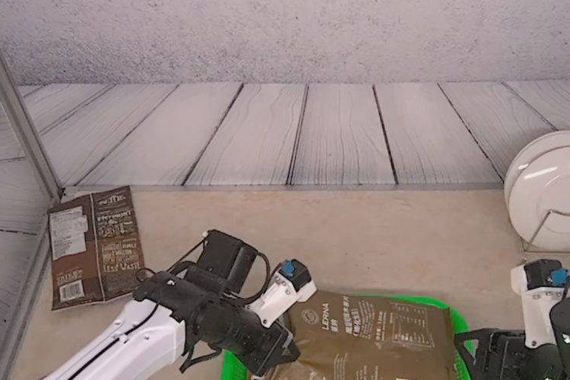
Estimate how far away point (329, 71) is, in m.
1.059
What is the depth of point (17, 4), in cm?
96.0
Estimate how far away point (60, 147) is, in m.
1.188
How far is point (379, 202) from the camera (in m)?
1.225
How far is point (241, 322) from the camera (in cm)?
70.6
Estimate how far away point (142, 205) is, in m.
1.212
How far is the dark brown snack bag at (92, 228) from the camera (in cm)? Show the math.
Actual span ≈ 16.8 cm
Edges: (49, 236), (136, 220)
Span in the image = √((136 - 49)² + (236 - 220)²) = 88 px
Focal length ≈ 580 px
Distance = focal length × actual span / span in the image = 580 × 16.8 / 88 = 110.7 cm
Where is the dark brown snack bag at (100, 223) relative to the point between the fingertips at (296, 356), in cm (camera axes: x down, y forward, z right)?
-19.0, 34.0, -39.2
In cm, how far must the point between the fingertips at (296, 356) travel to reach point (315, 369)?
3.1
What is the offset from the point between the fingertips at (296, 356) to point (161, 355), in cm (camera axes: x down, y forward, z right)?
-5.6, -25.2, -13.1
